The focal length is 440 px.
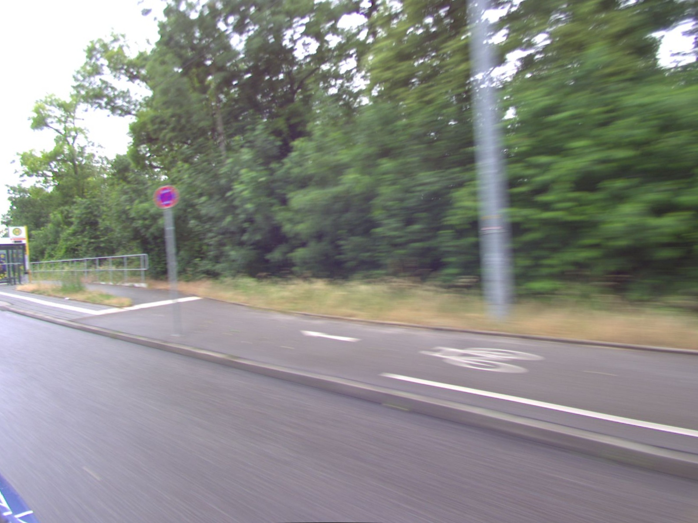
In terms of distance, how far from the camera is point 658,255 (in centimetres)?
773

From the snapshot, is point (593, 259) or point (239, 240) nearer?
point (593, 259)

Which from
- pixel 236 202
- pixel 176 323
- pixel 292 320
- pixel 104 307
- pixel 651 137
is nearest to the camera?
pixel 651 137

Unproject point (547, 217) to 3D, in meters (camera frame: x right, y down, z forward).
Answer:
(3.61, -0.78, 8.06)

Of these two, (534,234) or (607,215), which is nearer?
(607,215)

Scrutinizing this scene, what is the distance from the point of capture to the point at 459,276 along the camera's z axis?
29.7 ft

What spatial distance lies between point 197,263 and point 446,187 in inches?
488

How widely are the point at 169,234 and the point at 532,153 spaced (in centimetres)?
1493

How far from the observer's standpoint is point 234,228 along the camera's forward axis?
1496 centimetres

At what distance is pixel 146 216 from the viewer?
18.1 metres

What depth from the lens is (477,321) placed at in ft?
24.9

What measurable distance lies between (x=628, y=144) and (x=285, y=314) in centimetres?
784

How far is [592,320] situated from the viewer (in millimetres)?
6661

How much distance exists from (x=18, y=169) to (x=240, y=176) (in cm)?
3806

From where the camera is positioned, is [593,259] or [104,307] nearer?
[593,259]

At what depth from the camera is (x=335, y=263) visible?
46.4ft

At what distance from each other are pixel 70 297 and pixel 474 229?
15330 millimetres

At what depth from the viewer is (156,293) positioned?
56.9 feet

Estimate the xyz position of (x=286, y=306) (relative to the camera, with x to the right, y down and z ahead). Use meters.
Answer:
(-1.53, 1.08, 10.67)

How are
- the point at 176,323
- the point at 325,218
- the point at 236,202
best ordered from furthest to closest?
1. the point at 236,202
2. the point at 325,218
3. the point at 176,323

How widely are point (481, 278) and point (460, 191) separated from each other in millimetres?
2071

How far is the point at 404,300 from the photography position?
354 inches

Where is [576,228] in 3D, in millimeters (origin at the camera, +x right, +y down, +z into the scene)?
(4388, -625, 8566)
